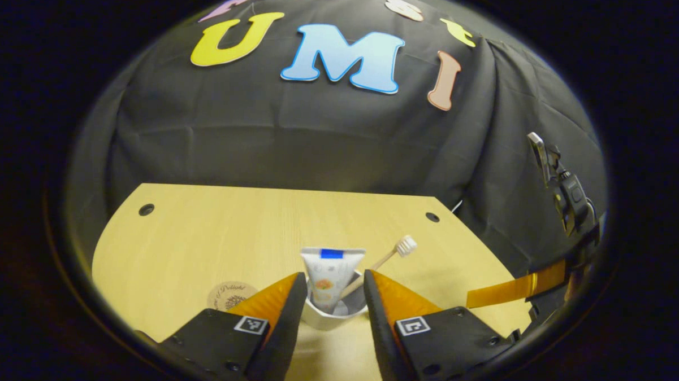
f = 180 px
Query: please estimate depth for the white cup at (332, 318)
(Unit: meters)
Result: around 0.151 m
Query: From this vantage point, how far off is the spot at pixel (449, 189) in meters?
Result: around 0.826 m
Query: Please compare the spot at pixel (301, 174) and the spot at pixel (464, 293) and say which is nearer to the camera.
Result: the spot at pixel (464, 293)
Query: Tell me the distance from the viewpoint to the spot at pixel (298, 186). (Unit: meters)
Result: around 0.699 m
